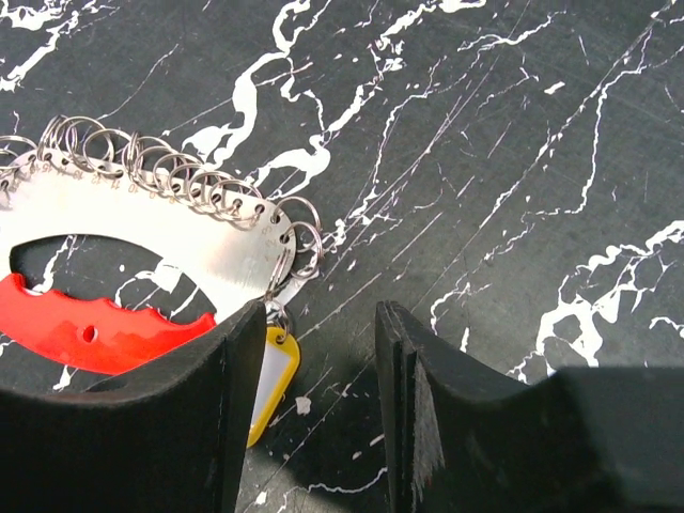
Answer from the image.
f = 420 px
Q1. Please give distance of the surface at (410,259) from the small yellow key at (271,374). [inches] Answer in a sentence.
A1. The vector from the surface at (410,259) to the small yellow key at (271,374) has a length of 2.7in.

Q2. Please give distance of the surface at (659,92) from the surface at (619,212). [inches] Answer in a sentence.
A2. The vector from the surface at (659,92) to the surface at (619,212) has a length of 2.2in.

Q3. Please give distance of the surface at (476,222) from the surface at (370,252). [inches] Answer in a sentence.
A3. The vector from the surface at (476,222) to the surface at (370,252) has a length of 1.7in.

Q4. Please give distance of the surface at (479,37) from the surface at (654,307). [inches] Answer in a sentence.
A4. The vector from the surface at (479,37) to the surface at (654,307) has a length of 5.2in.

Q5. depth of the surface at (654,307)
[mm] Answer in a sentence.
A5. In this image, the depth of the surface at (654,307) is roughly 150mm.

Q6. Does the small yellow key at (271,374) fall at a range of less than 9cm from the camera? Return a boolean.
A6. False

